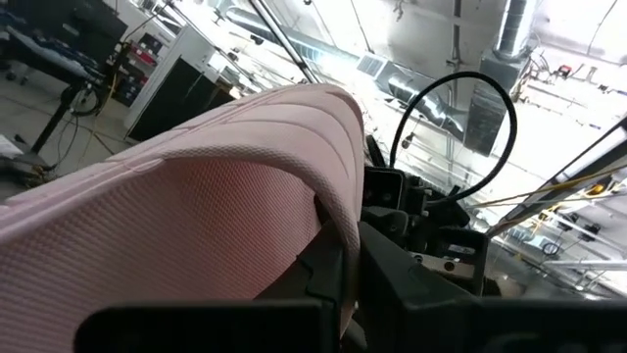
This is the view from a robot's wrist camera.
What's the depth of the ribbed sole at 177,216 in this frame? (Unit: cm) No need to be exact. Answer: 11 cm
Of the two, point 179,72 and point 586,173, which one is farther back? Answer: Point 179,72
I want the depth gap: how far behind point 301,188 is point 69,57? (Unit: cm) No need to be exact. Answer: 239 cm
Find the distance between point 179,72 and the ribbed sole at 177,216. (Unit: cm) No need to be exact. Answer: 605 cm
